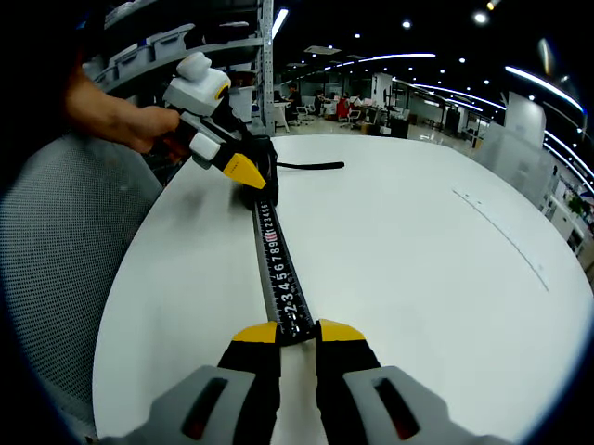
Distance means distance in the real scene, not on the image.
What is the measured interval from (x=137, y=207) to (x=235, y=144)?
0.684ft

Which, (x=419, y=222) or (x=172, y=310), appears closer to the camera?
(x=172, y=310)

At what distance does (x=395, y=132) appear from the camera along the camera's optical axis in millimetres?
3966

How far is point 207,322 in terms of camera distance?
129 mm

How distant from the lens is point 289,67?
15.175 feet

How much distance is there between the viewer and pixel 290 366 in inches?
4.21

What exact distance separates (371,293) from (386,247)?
64 millimetres

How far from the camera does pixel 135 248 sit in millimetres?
187

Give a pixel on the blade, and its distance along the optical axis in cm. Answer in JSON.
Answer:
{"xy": [279, 278], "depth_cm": 15.1}

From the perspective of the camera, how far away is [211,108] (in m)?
0.199

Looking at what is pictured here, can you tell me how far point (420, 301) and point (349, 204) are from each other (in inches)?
6.30

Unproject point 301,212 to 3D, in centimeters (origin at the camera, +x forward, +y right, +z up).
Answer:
(24.5, 0.0, 2.0)

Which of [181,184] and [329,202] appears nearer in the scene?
[329,202]

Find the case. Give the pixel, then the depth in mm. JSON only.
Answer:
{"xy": [262, 159], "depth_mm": 226}

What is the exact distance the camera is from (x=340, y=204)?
26.0 cm

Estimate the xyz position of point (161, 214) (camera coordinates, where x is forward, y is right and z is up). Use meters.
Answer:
(0.246, -0.216, 0.022)

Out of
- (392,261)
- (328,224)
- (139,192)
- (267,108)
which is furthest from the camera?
(267,108)

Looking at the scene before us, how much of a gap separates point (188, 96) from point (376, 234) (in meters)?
0.281

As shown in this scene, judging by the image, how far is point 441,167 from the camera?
435 millimetres
